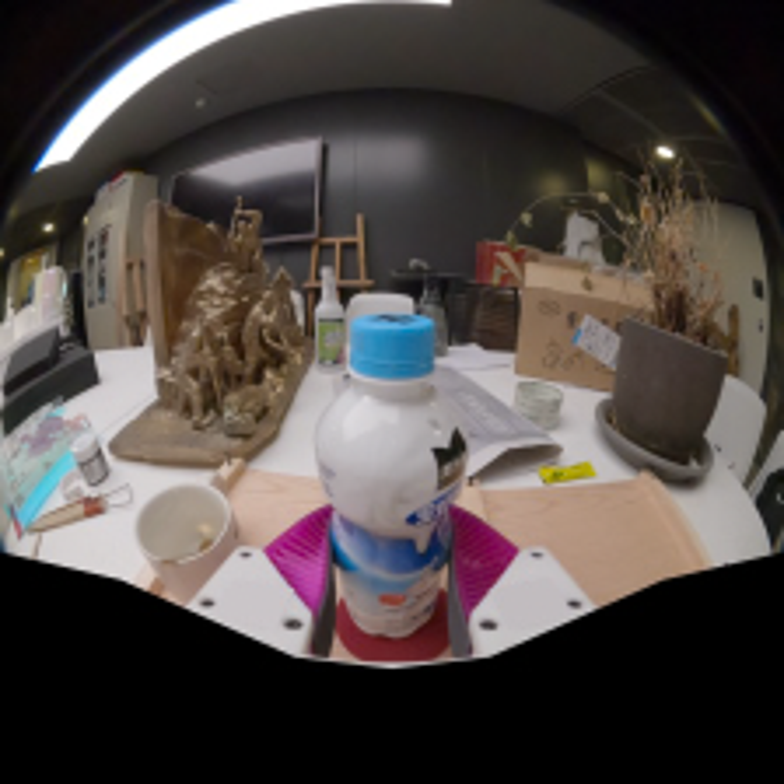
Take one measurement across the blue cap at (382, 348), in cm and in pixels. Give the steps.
Actual size: about 2.5 cm
Opposite edges: (351, 348), (432, 348)
Apparent size = 432 - 351 = 81 px
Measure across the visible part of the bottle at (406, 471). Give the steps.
Actual size: about 4.6 cm
Opposite edges: (325, 486), (463, 462)
Apparent size = sqrt((463 - 325)^2 + (486 - 462)^2) = 140 px
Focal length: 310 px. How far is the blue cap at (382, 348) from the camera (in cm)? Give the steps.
Depth = focal length * actual size / apparent size = 310 * 2.5 / 81 = 9.6 cm
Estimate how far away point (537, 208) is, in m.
2.004
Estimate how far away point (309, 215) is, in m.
2.015
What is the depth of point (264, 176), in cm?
185.9
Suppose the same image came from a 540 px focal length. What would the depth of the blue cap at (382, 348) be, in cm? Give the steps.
Depth = focal length * actual size / apparent size = 540 * 2.5 / 81 = 16.7 cm
